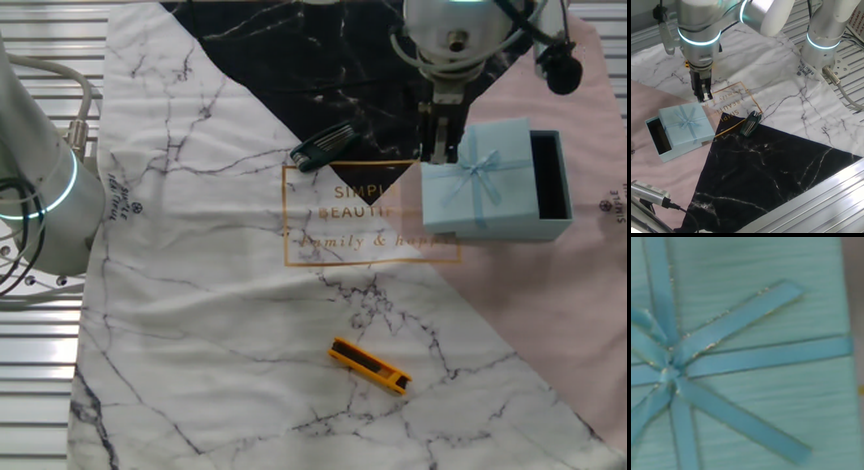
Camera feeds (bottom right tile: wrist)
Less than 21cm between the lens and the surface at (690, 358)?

no

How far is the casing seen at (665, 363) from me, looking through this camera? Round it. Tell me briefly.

Depth: 27cm.

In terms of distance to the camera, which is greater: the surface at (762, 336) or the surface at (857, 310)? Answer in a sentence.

That would be the surface at (857, 310).

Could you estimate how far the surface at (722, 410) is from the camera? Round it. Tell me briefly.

Roughly 28cm.

